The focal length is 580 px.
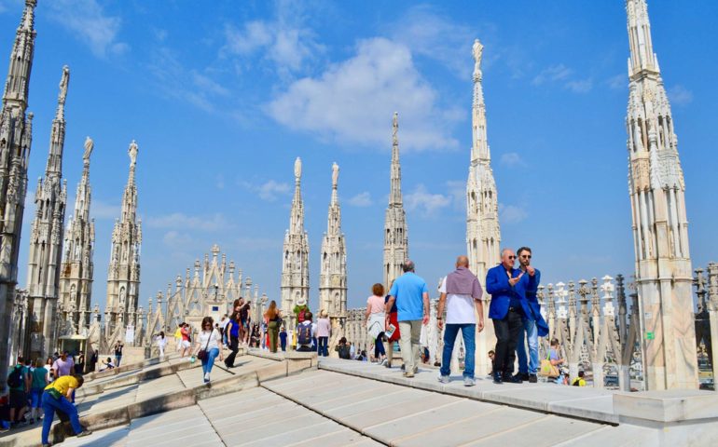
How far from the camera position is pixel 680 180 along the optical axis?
39.7 ft

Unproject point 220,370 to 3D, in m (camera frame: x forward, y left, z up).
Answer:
(15.56, 3.73, -3.96)

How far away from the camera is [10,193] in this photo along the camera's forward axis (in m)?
17.8

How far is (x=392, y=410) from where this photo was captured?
661 centimetres

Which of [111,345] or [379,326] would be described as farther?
[111,345]

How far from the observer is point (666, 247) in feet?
39.1

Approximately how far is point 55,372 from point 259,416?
11726 millimetres

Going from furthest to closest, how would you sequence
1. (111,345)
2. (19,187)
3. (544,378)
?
(111,345), (19,187), (544,378)

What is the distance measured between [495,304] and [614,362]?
14128 millimetres

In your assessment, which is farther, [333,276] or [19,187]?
[333,276]

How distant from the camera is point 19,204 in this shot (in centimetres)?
1812

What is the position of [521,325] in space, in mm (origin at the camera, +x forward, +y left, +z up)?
(7691, -2168, -1361)

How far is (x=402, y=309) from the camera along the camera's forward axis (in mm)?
8789

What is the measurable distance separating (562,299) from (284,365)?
27.8 feet

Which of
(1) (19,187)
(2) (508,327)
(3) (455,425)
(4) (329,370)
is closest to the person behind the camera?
(3) (455,425)

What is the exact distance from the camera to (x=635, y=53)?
13.1 m

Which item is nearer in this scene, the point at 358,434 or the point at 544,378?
the point at 358,434

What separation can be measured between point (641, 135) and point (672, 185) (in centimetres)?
133

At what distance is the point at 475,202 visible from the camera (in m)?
18.7

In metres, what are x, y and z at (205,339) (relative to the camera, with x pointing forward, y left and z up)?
(13.98, 3.71, -2.81)

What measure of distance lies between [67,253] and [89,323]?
5090mm

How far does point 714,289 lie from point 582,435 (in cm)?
951

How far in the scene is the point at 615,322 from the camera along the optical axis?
15.8m
